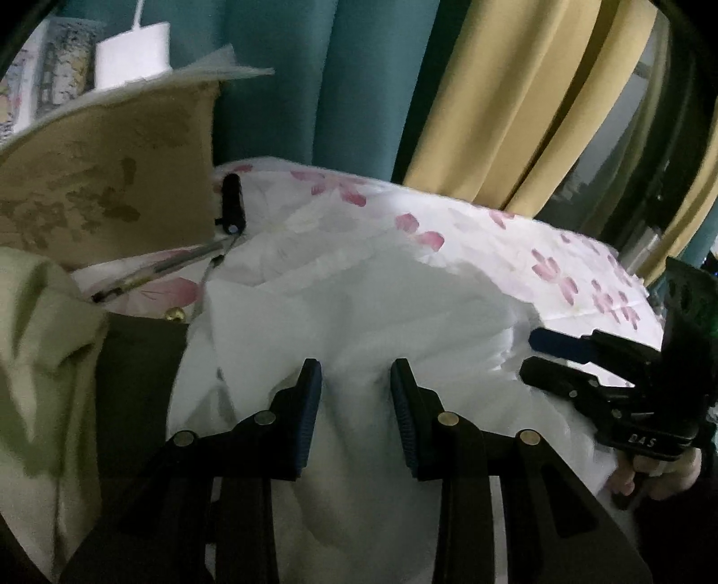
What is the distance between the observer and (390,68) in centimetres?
20.8

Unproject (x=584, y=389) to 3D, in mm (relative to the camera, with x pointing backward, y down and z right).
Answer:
(-117, 58, 137)

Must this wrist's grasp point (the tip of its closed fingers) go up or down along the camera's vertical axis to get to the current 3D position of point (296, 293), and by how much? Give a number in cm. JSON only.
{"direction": "up", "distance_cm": 3.5}

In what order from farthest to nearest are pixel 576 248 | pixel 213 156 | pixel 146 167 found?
pixel 576 248, pixel 213 156, pixel 146 167

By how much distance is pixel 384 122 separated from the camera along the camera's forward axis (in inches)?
10.38

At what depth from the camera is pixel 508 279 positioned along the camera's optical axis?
0.900 feet

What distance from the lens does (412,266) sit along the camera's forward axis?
0.587 feet

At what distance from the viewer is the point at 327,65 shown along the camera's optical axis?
19.9 cm

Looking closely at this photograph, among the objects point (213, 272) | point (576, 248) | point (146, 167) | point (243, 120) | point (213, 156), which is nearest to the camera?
point (146, 167)

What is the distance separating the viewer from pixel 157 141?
0.111 meters

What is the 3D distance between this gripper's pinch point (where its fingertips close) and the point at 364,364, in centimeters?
0.4

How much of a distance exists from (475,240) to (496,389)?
21.8cm

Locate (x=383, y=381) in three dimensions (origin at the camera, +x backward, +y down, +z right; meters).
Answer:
(-0.127, 0.042, 0.012)

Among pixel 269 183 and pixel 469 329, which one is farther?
pixel 269 183

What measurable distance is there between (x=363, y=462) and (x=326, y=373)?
4.5 cm

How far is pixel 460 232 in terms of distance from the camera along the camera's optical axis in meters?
0.311

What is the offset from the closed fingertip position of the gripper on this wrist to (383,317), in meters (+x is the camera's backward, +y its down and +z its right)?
(-0.021, -0.021, 0.015)

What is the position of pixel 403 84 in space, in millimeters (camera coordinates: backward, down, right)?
(-227, -217, 48)

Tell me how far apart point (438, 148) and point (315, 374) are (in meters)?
0.301

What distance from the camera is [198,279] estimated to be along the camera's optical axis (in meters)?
0.171

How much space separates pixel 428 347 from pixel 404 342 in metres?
0.015

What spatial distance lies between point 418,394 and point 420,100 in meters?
0.315

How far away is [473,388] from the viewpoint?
13.9 centimetres

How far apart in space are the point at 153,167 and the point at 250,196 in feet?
0.420

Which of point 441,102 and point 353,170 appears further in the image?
point 353,170

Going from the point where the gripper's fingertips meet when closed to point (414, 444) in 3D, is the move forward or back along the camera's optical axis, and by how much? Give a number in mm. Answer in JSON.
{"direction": "back", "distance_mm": 57}
